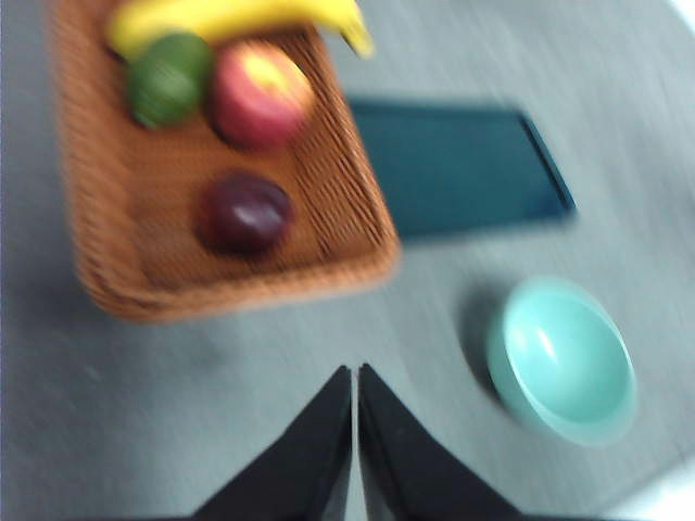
If we only count the gripper's forward direction, how far is the red-yellow apple from the fingertips? (Unit: cm)
Answer:
26
Which one is the hand closer to, the banana or the green fruit?
Answer:
green fruit
Compare the dark maroon plum and the wicker basket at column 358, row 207: which is nearer the fingertips?
Answer:
dark maroon plum
Operator question: how far should I jog the arm left/right and up/down to center on the red-yellow apple? (Unit: cm) Positive means right and down.
Answer:
(-7, -6)
